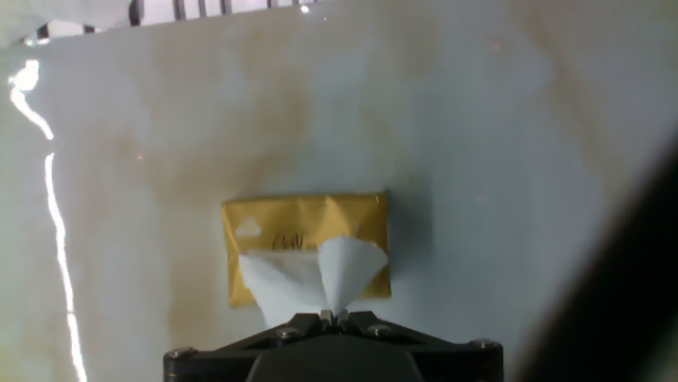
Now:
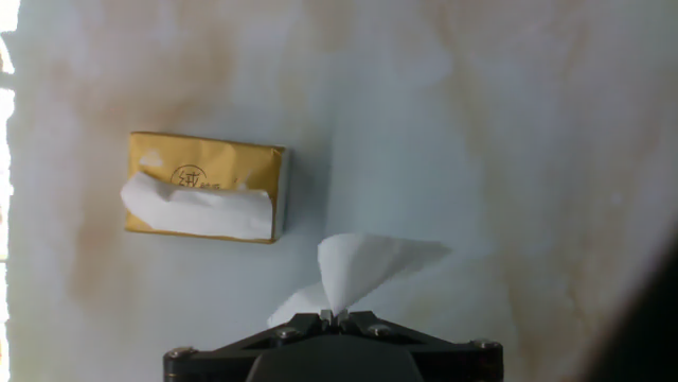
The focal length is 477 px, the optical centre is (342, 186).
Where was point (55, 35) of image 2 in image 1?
[114, 107]
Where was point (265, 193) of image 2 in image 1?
[375, 244]
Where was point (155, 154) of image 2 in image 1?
[251, 222]
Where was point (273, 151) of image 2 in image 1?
[378, 198]
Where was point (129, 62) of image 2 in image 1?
[198, 123]
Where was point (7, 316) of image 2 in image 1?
out of view
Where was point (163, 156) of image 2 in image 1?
[261, 223]
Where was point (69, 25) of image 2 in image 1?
[127, 95]
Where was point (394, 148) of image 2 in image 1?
[497, 168]
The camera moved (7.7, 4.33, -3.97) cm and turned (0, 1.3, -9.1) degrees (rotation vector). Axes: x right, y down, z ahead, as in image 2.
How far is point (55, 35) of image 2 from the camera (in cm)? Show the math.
Same point in image 1: (114, 107)
Lens distortion: small
Without the rotation = (114, 107) rotated by (0, -1.3, 9.1) degrees = (116, 70)
Shift in x = 116 - 55 = 61 px
Pixels from centre = 116 - 342 = -226 px
Depth = (focal length × move right - pixels from centre × move ahead) / shift = (477 × 7.7 - (-226) × (-3.97)) / 61 = (3672.9 - 897.22) / 61 = 2775.68 / 61 = 45.5 cm
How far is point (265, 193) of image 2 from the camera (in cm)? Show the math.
Same point in image 1: (375, 244)
Lens distortion: small
Without the rotation = (375, 244) rotated by (0, -1.3, 9.1) degrees = (355, 248)
Shift in x = 355 - 265 = 90 px
Pixels from centre = 355 - 342 = 13 px
Depth = (focal length × move right - pixels from centre × move ahead) / shift = (477 × 7.7 - 13 × (-3.97)) / 90 = (3672.9 - (-51.61)) / 90 = 3724.51 / 90 = 41.4 cm
